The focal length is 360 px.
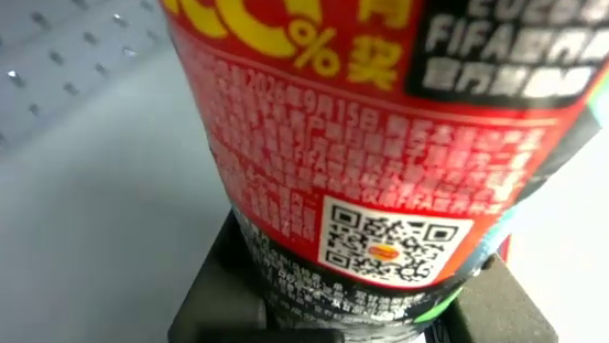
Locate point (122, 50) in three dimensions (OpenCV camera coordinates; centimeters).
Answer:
(-13.2, -8.8, 26.6)

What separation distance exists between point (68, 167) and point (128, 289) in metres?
0.089

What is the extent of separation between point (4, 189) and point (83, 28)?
10.7 cm

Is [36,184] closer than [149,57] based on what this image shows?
Yes

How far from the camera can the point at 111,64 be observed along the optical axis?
0.261 m

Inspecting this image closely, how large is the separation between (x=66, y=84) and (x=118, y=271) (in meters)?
0.131

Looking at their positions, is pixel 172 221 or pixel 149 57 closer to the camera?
pixel 172 221

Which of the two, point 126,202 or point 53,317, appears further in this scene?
point 126,202

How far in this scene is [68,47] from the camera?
9.05 inches

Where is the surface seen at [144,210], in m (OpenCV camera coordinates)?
(-0.092, 0.022, 0.212)

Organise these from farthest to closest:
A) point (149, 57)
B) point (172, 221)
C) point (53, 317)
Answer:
point (149, 57) > point (172, 221) > point (53, 317)

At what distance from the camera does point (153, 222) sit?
0.682ft

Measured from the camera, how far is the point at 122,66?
27.0 centimetres

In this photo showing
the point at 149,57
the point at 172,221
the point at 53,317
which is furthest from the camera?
the point at 149,57

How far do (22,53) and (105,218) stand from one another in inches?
4.09

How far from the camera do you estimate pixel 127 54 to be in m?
0.270

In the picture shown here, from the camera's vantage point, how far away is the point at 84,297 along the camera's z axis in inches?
7.11

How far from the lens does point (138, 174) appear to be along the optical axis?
0.734 ft

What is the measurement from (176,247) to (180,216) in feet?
0.063

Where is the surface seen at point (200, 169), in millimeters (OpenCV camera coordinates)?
(-65, -1, 232)

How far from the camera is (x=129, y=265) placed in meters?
0.192

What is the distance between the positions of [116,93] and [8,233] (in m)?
0.111

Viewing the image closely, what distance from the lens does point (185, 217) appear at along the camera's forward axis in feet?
0.697
